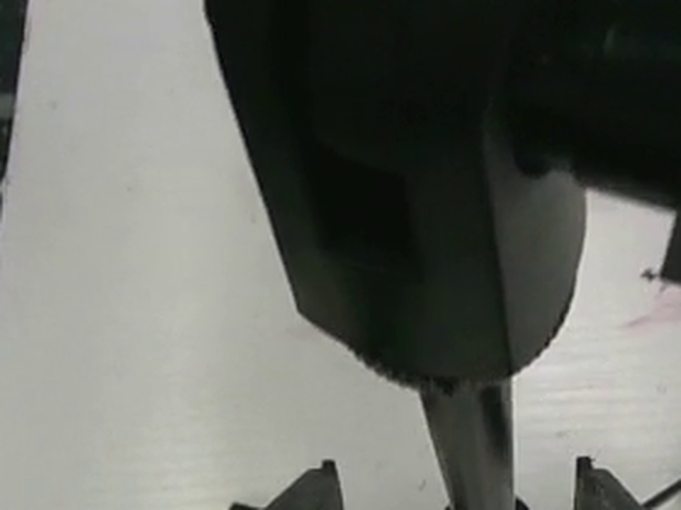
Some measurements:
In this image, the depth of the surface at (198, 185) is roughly 16.5 in.
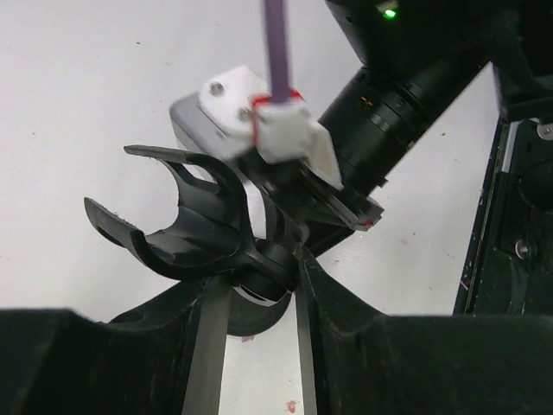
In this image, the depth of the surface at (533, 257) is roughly 17.6 in.
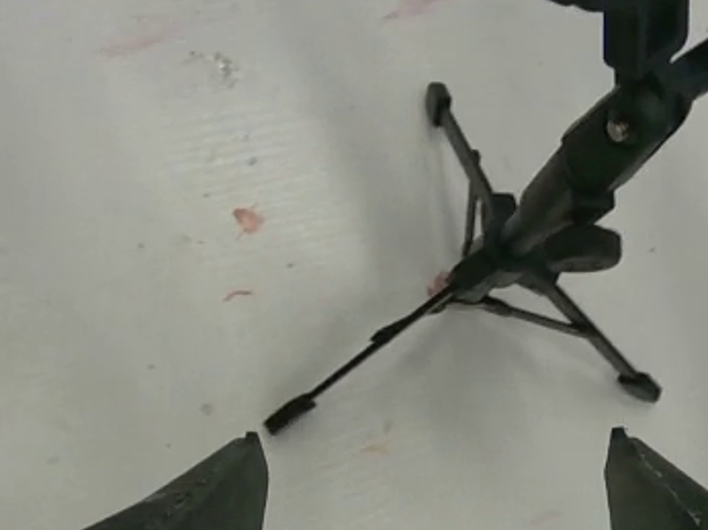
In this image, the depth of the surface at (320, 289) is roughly 14.5 in.
